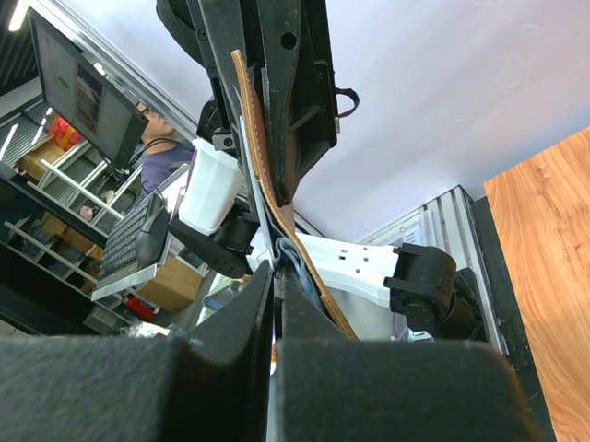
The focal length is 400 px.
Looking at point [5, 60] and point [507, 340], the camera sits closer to point [507, 340].
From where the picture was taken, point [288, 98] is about 0.183 m away.
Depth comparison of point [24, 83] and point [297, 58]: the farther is point [24, 83].
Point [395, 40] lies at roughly 0.602 m from the camera.
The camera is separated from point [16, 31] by 3.592 m.
